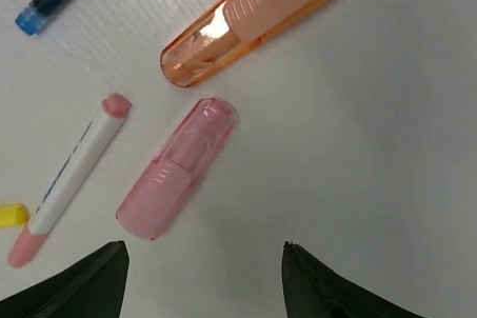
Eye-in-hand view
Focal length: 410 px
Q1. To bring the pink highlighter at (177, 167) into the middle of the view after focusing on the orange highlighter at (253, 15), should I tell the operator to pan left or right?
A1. Left.

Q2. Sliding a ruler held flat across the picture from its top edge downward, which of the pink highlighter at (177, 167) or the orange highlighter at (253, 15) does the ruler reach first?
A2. The orange highlighter.

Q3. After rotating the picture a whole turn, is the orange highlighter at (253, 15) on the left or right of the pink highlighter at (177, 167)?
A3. Right.

